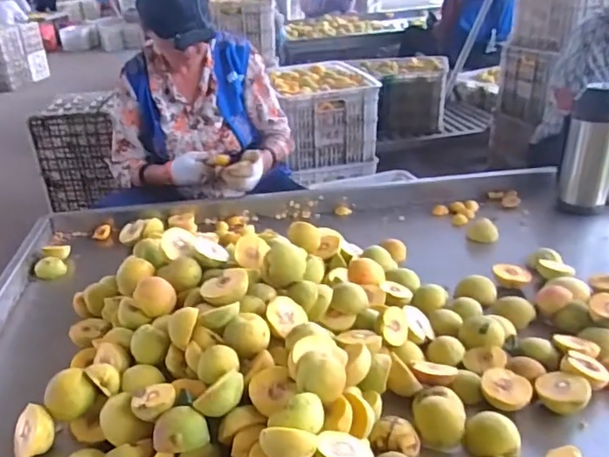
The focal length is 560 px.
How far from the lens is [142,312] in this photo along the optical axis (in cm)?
81.2

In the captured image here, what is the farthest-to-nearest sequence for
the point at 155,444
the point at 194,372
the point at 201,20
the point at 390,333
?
1. the point at 201,20
2. the point at 390,333
3. the point at 194,372
4. the point at 155,444

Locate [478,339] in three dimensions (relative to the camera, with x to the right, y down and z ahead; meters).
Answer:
(0.246, 0.161, 0.842)

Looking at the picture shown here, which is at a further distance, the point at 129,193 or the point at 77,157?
the point at 77,157

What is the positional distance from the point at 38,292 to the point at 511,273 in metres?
0.919

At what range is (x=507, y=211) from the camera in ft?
4.149

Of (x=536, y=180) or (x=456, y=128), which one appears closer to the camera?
(x=536, y=180)

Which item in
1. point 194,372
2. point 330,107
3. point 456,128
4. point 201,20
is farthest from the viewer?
point 456,128

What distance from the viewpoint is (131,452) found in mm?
637

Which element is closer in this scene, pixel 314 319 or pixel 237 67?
pixel 314 319

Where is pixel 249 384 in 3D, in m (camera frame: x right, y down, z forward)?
(-0.068, 0.187, 0.666)

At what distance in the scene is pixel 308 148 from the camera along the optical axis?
70.96 inches

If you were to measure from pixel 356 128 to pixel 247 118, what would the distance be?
470 millimetres

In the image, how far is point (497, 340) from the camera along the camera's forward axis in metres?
0.837

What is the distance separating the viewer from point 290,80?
1.908 metres

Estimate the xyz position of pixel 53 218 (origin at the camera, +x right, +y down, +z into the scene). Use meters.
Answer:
(-0.575, -0.022, 1.227)

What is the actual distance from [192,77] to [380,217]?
581 mm

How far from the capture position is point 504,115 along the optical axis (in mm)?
2101

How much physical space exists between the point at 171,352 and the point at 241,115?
83.2cm

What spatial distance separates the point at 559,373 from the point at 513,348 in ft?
0.289

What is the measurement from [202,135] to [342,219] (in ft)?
1.394

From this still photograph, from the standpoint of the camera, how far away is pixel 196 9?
3.969 feet

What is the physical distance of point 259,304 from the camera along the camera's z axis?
0.790 meters
